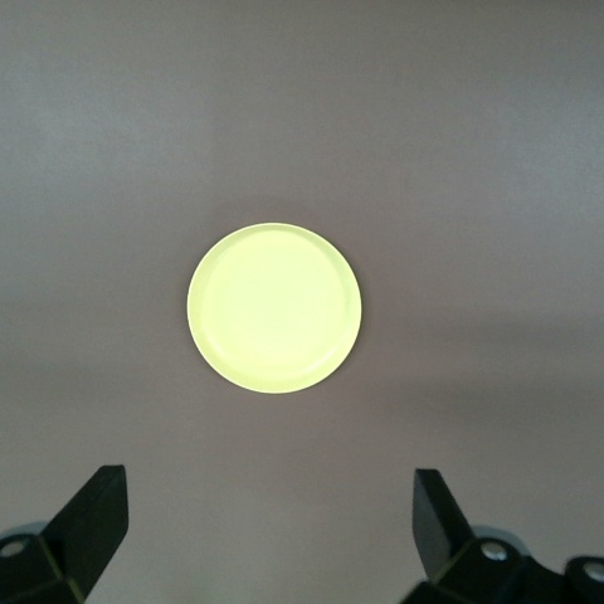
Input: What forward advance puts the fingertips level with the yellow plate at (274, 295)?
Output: 0.366 metres
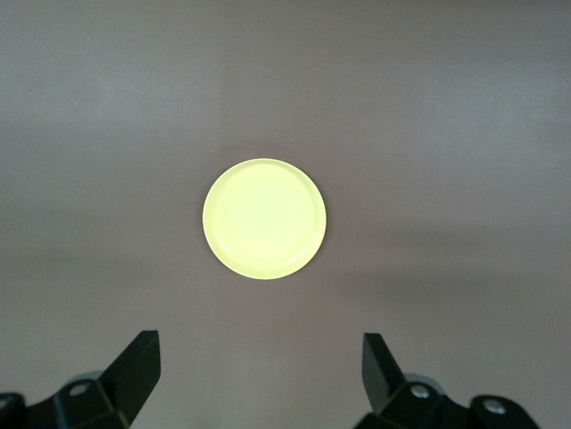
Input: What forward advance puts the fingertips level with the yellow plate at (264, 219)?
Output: 0.368 metres
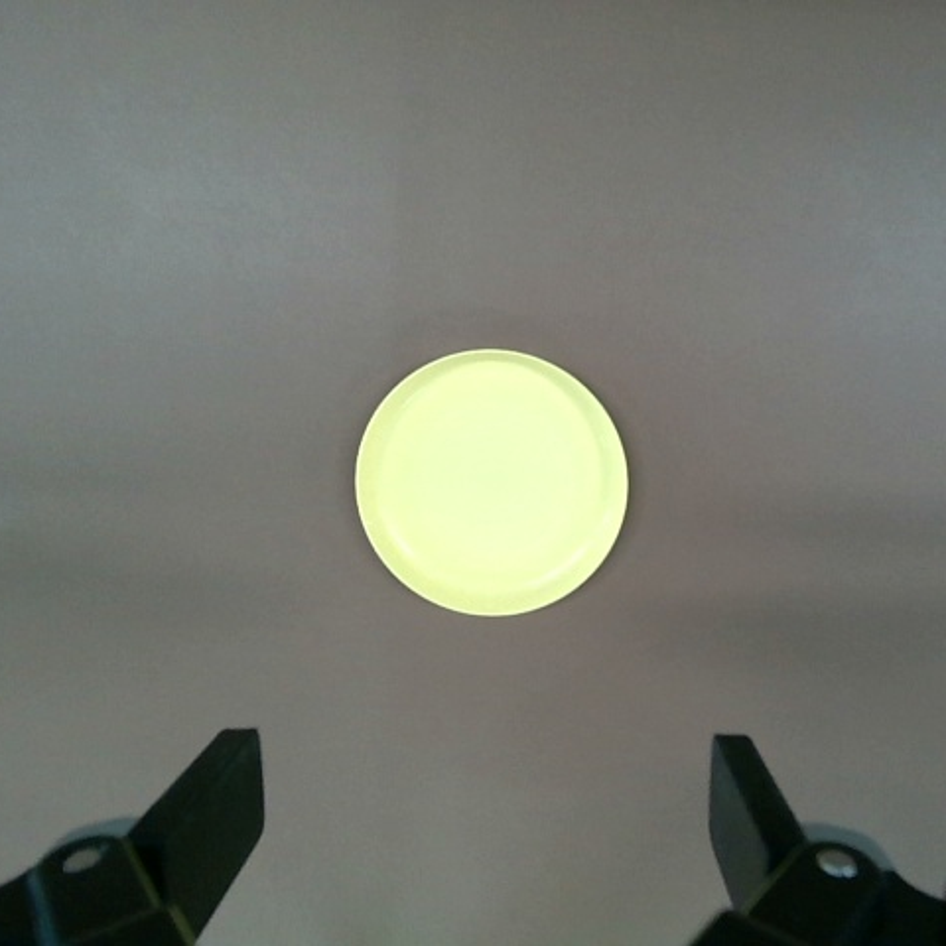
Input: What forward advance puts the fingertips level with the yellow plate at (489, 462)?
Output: 0.366 metres
